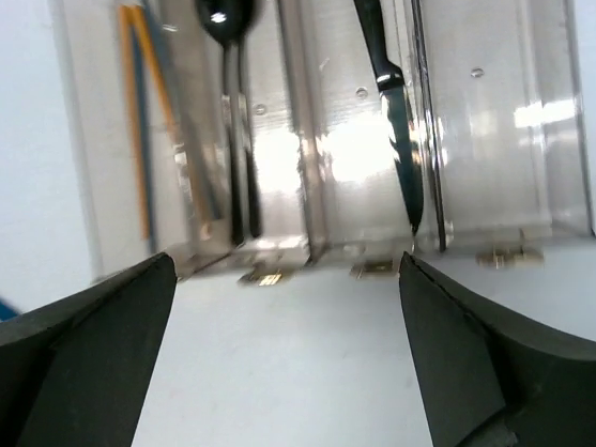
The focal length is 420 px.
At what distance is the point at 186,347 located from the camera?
36.1 cm

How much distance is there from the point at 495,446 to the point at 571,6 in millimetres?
295

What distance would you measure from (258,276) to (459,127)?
0.601 feet

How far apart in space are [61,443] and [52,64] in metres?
0.372

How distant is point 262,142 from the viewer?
1.060 ft

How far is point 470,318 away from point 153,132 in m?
0.314

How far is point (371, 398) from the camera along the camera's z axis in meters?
0.326

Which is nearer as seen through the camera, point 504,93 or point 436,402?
point 436,402

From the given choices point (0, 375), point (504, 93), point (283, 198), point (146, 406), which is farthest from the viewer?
point (146, 406)

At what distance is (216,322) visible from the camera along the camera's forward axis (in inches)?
13.84

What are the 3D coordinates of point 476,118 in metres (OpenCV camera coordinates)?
(0.123, -0.073, 0.284)

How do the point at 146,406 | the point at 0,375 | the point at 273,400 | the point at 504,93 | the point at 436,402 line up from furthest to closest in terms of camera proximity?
the point at 146,406, the point at 273,400, the point at 504,93, the point at 436,402, the point at 0,375

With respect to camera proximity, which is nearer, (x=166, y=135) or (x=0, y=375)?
(x=0, y=375)

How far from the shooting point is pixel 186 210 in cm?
34.5

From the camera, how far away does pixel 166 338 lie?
0.365 meters

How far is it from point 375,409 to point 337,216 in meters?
0.154

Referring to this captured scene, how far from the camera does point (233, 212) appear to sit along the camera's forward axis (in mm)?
332

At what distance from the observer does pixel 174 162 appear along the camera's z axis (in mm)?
343

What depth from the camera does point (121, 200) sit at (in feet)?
1.180

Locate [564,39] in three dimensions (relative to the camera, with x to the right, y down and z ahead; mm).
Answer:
(174, -120, 266)

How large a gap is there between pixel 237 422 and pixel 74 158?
0.269 m

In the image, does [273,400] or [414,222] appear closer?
[414,222]

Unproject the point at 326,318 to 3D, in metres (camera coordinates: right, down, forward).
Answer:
(0.022, 0.074, 0.327)
